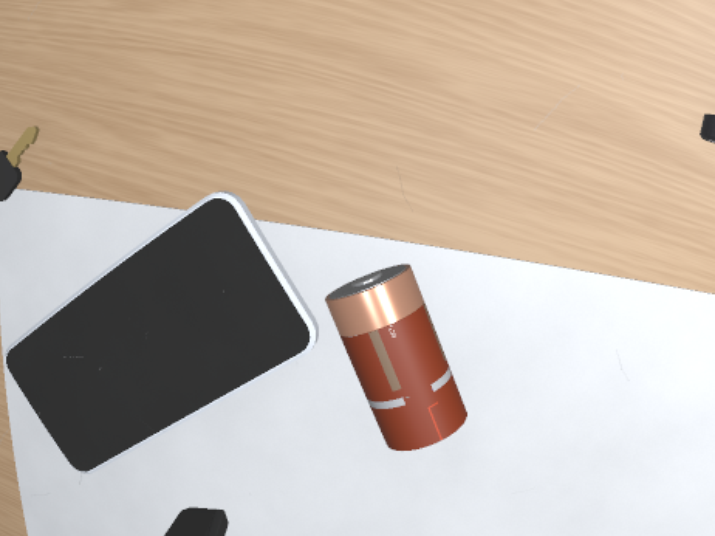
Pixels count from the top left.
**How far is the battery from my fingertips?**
Roughly 11.2 centimeters

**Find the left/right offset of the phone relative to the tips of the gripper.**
12.3 centimeters left

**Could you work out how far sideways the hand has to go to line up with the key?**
20.2 centimeters left

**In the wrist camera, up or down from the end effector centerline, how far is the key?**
1.7 centimeters up

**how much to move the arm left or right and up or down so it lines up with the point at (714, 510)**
11.5 centimeters right and 12.2 centimeters down

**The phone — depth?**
Roughly 25.8 centimeters

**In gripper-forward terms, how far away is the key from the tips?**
Roughly 16.2 centimeters

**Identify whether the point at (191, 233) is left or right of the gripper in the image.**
Left

